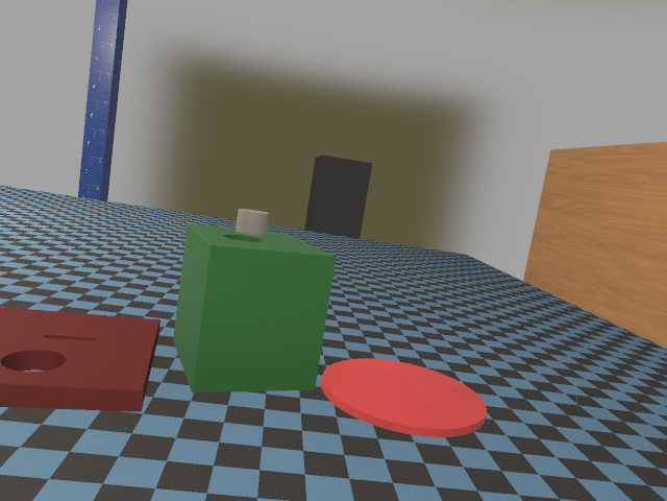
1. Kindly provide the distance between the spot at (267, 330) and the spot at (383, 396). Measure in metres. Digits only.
0.067
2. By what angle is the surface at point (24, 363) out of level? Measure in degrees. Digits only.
90
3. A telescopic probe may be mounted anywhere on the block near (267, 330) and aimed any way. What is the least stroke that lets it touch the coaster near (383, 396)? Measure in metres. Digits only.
0.004
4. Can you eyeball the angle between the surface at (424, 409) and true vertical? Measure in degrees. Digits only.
90
